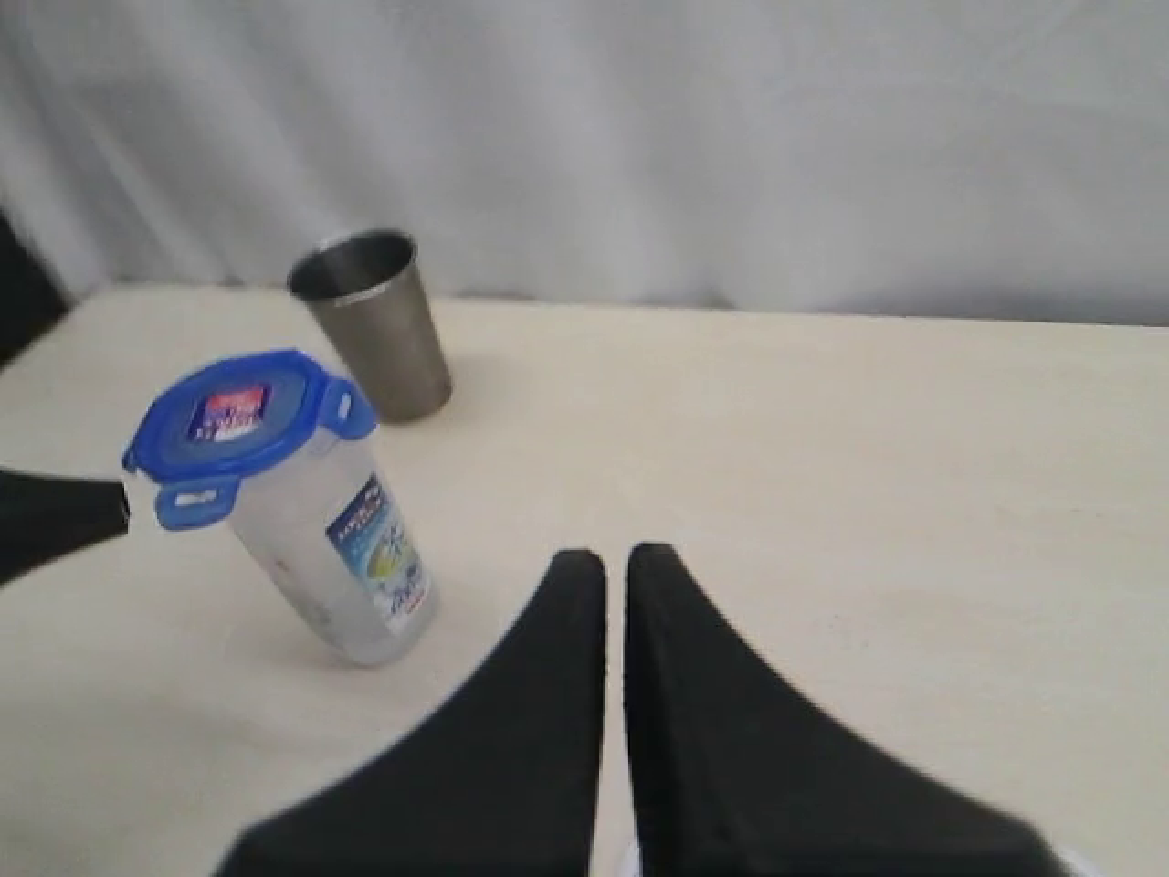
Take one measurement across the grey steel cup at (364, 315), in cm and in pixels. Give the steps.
True size ≈ 13.6 cm
Opposite edges: (344, 238), (393, 421)
Size in pixels = √((393 - 344)² + (421 - 238)²) = 189 px
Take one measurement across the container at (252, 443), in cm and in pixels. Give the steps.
True size ≈ 17.0 cm
Opposite edges: (167, 390), (428, 577)
Size in pixels = √((428 - 167)² + (577 - 390)²) = 321 px
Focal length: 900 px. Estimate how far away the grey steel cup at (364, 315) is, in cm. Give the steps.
Distance from the camera = focal length × true size / size in pixels = 900 × 13.6 / 189 = 64.8 cm
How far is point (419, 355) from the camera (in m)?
0.634
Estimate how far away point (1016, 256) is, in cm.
59.0
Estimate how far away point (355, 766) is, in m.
0.456
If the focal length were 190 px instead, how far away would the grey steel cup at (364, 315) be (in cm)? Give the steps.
Distance from the camera = focal length × true size / size in pixels = 190 × 13.6 / 189 = 13.7 cm
